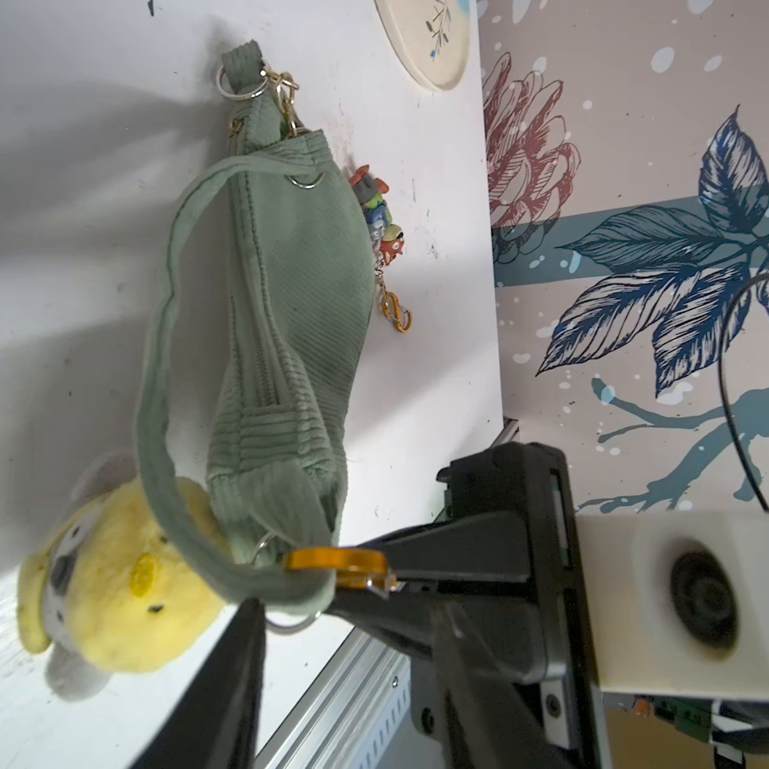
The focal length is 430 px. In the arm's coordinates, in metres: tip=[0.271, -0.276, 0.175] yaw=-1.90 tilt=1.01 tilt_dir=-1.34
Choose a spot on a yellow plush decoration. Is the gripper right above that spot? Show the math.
Yellow plush decoration: at (119, 600)
Spot straight below the gripper: (174, 545)
Error right in the image ≈ -0.014 m
Error up in the image ≈ -0.012 m
Image right, in the arm's axes = (cos(yaw), sin(yaw)) = (cos(-1.90), sin(-1.90)) = (-0.323, -0.946)
Image up, in the arm's axes = (-sin(yaw), cos(yaw)) = (0.946, -0.323)
Move = error right · image right + error up · image up = -0.014 · (-0.323, -0.946) + (-0.012) · (0.946, -0.323) = (-0.007, 0.017) m
Target = tip + move = (0.271, -0.276) + (-0.007, 0.017) = (0.264, -0.259) m
Length of the move = √((-0.007)² + 0.017²) = 0.018 m
Lined up (within 0.02 m)? 0.018 < 0.02, so yes
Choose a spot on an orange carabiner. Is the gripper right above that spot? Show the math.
Orange carabiner: at (336, 561)
Spot straight below the gripper: (174, 545)
Error right in the image ≈ 0.015 m
Error up in the image ≈ 0.003 m
Image right, in the arm's axes = (cos(yaw), sin(yaw)) = (cos(-1.90), sin(-1.90)) = (-0.323, -0.946)
Image up, in the arm's axes = (-sin(yaw), cos(yaw)) = (0.946, -0.323)
Move = error right · image right + error up · image up = 0.015 · (-0.323, -0.946) + 0.003 · (0.946, -0.323) = (-0.002, -0.015) m
Target = tip + move = (0.271, -0.276) + (-0.002, -0.015) = (0.269, -0.291) m
Length of the move = √((-0.002)² + (-0.015)²) = 0.015 m
Lined up (within 0.02 m)? 0.015 < 0.02, so yes
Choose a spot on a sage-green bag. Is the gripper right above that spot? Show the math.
Sage-green bag: at (299, 280)
Spot straight below the gripper: (174, 545)
Error right in the image ≈ 0.083 m
Error up in the image ≈ 0.095 m
Image right, in the arm's axes = (cos(yaw), sin(yaw)) = (cos(-1.90), sin(-1.90)) = (-0.323, -0.946)
Image up, in the arm's axes = (-sin(yaw), cos(yaw)) = (0.946, -0.323)
Move = error right · image right + error up · image up = 0.083 · (-0.323, -0.946) + 0.095 · (0.946, -0.323) = (0.063, -0.109) m
Target = tip + move = (0.271, -0.276) + (0.063, -0.109) = (0.334, -0.385) m
Length of the move = √(0.063² + (-0.109)²) = 0.126 m
Lined up (within 0.02 m)? 0.126 ≥ 0.02, so no
